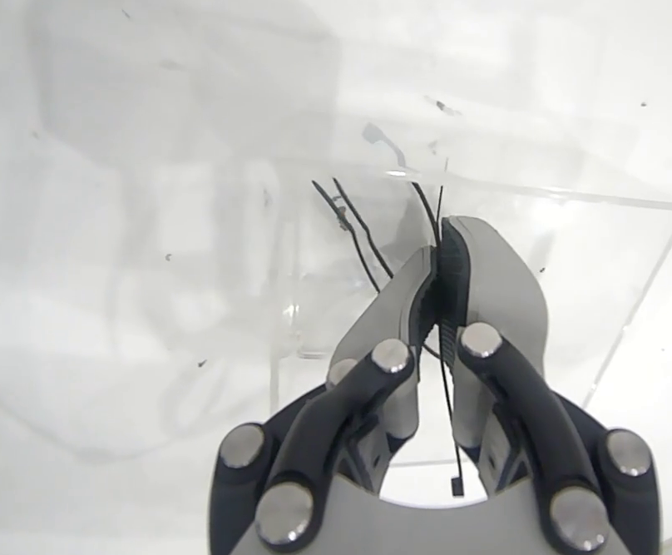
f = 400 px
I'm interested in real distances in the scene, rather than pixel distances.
the point at [328, 41] to the point at [126, 324] straight line: 0.108 metres
camera range to the point at [5, 441]: 0.177 metres
d(the point at [634, 3], the point at [363, 103]): 0.078 metres
the point at [634, 3] camera depth: 0.083 metres
farthest of the point at [100, 493] and the point at [363, 103]: the point at [100, 493]
depth to the point at [96, 335]: 0.144 metres
the point at [126, 324] distance to camera: 0.141 metres
Euclidean the point at [96, 335]–the point at [5, 441]: 0.078 metres
